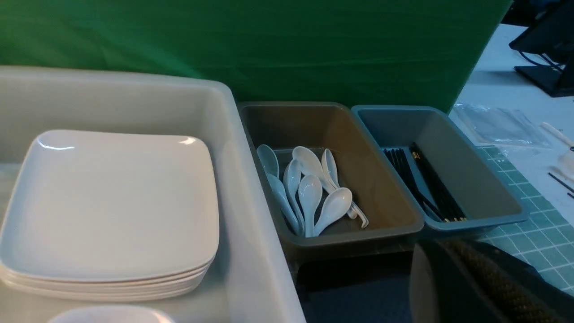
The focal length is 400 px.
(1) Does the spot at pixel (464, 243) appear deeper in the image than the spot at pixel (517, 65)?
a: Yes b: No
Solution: b
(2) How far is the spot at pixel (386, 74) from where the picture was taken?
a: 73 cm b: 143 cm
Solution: a
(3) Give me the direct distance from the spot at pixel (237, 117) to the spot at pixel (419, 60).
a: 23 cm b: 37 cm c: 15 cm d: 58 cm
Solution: b
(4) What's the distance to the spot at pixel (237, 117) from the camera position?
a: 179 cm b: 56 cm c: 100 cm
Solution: b
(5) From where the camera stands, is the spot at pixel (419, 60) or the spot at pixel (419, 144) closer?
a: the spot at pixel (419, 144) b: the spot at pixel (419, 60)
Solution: b
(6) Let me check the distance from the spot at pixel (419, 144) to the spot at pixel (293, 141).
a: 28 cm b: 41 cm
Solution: a
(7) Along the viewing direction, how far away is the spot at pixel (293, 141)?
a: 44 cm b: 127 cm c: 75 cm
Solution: c
